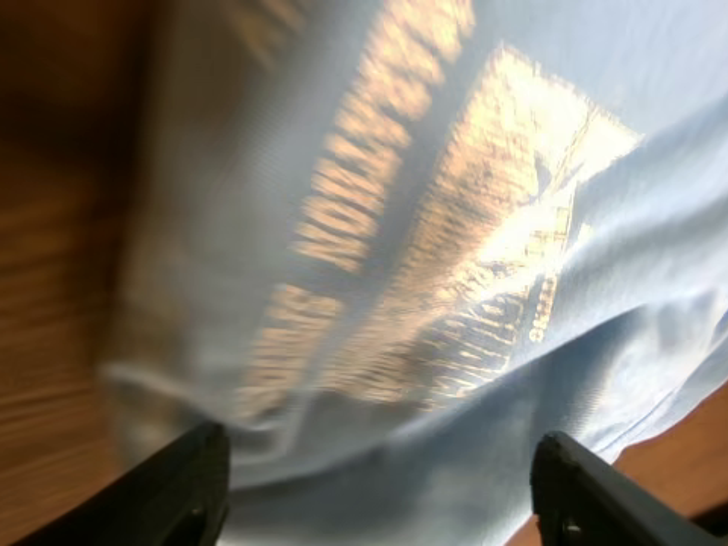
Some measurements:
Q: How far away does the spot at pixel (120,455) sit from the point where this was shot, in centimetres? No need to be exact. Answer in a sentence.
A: The range from the camera to the spot at pixel (120,455) is 17 cm.
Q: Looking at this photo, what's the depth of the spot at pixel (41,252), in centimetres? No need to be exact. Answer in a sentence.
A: The spot at pixel (41,252) sits 13 cm from the camera.
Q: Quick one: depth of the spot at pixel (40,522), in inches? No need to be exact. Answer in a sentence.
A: The spot at pixel (40,522) appears at a camera distance of 7 in.
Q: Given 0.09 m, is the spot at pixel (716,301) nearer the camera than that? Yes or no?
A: No
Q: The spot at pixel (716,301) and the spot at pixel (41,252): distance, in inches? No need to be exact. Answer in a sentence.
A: Between the spot at pixel (716,301) and the spot at pixel (41,252), the distance is 9 in.
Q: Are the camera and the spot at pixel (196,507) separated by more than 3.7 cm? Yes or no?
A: Yes
